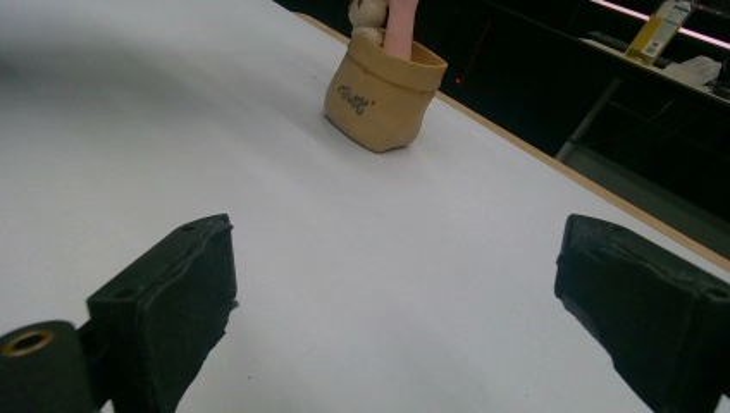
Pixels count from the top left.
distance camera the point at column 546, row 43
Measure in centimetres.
102.6 cm from the camera.
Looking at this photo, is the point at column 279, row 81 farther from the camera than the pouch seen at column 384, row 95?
Yes
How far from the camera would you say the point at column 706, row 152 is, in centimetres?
It's roughly 134.3 cm from the lens.
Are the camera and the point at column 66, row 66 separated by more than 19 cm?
Yes
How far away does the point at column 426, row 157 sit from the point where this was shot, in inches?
Somewhere near 13.0 in.
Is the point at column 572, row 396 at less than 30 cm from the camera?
Yes
